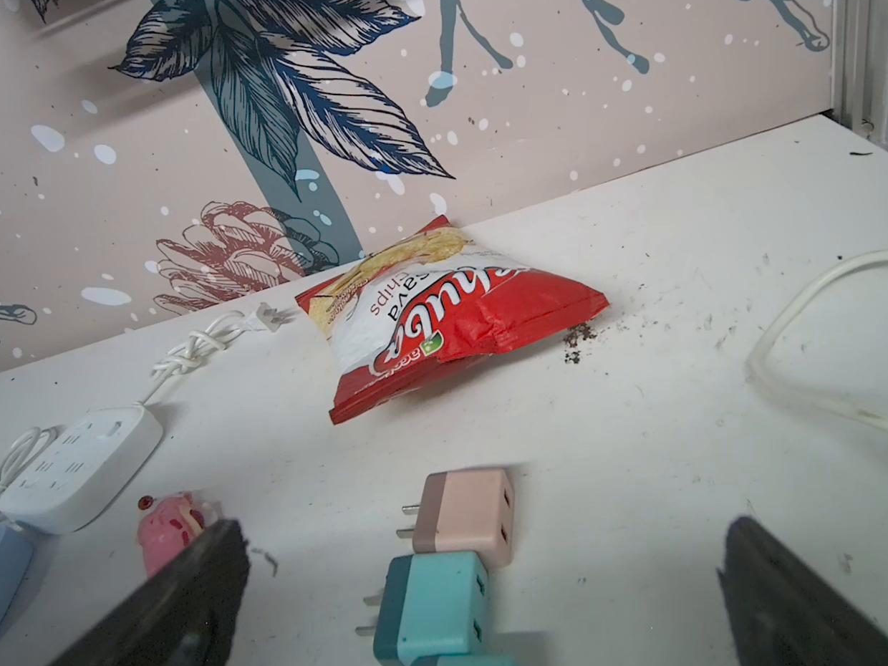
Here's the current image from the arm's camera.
Operator: Relative to the gripper, how far over to the left or right is the chips bag at [452, 326]? (in centimetres)
Robot: 1.6 centimetres left
Operator: please estimate depth for the chips bag at [452, 326]
(in centimetres)
Robot: 30.3 centimetres
